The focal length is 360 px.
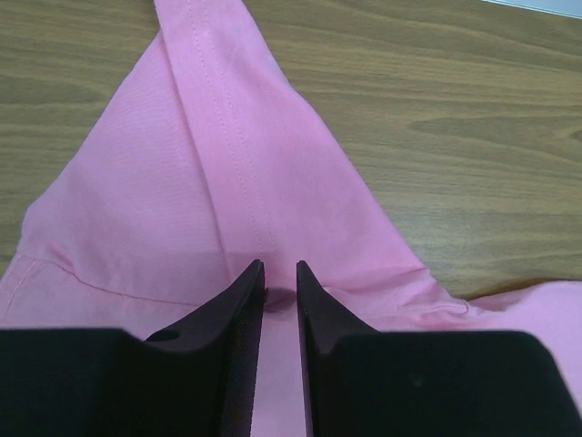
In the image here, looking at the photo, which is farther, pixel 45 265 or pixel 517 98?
pixel 517 98

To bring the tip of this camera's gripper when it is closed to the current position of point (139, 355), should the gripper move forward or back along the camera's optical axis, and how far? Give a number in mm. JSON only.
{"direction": "back", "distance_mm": 110}

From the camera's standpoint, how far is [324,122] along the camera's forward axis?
174 millimetres

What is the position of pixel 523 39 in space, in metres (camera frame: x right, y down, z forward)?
(0.125, -0.100, 0.191)

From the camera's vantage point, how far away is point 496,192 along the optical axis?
19.0 cm

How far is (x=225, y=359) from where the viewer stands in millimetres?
68

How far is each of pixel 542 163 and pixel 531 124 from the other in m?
0.022

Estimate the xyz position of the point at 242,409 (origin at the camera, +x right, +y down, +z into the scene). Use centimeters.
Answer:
(-1.3, 4.6, 8.7)

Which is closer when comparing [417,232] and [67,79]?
[67,79]

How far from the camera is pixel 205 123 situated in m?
0.162

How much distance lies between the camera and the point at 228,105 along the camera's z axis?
16.4 centimetres

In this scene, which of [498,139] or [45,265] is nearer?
[45,265]

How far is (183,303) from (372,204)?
102mm

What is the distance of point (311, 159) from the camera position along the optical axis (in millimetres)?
171

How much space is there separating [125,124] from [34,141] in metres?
0.039

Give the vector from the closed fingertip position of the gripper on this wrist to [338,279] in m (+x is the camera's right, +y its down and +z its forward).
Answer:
(0.028, 0.009, 0.022)

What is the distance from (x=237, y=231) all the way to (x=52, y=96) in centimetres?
9.9

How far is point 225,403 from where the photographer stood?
2.67 inches

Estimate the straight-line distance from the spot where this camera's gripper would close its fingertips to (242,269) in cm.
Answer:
2.5

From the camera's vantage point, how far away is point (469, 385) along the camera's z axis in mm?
30

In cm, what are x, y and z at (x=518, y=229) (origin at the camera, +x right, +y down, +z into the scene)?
(12.3, 0.4, 19.3)

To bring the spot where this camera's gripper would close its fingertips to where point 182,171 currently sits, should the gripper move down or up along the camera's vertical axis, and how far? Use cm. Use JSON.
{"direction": "up", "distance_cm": 4.2}

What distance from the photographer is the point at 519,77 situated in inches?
7.54

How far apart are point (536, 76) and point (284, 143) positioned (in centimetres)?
14.6

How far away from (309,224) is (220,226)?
0.042 meters
